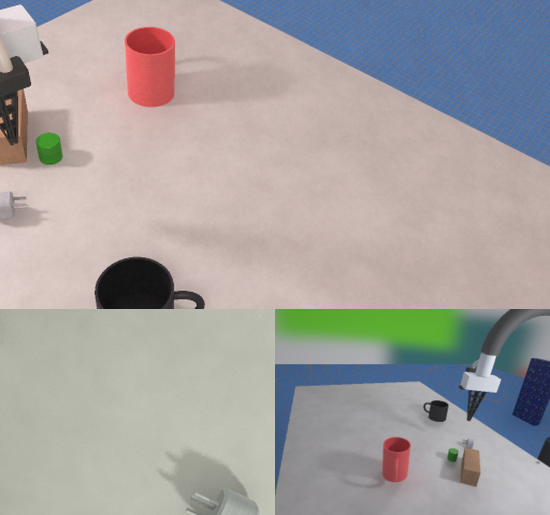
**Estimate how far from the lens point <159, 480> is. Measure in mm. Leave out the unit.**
271

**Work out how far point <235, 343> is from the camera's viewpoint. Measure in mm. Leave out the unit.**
260

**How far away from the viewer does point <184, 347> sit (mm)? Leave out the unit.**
265

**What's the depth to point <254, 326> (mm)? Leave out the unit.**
257

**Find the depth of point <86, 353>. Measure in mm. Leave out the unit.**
275

